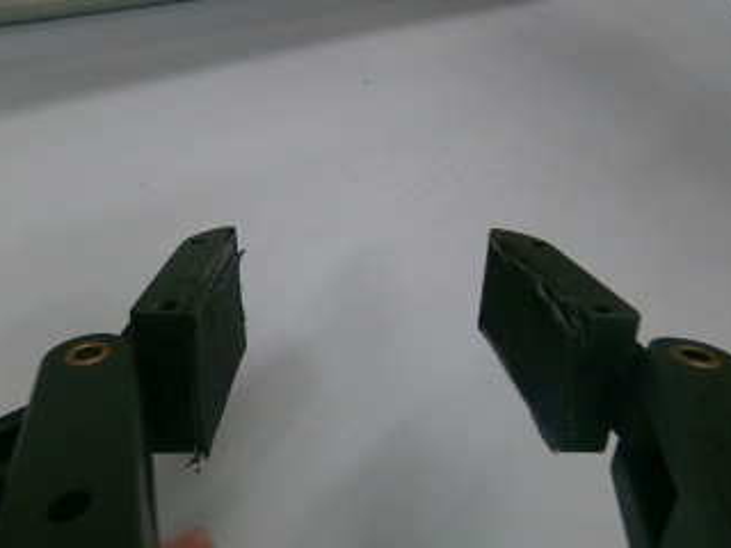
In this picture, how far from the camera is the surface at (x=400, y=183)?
Roughly 0.191 m from the viewpoint.
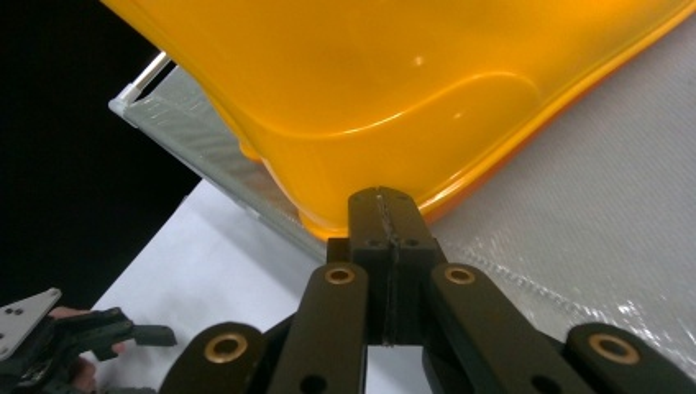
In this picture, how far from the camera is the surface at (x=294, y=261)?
Roughly 0.376 m from the viewpoint.
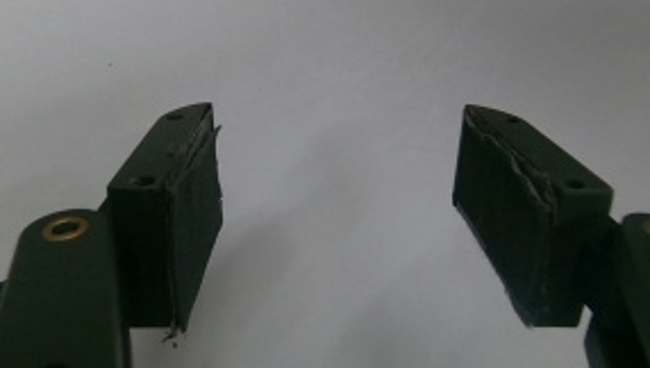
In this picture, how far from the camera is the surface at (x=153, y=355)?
Roughly 0.114 m from the viewpoint.
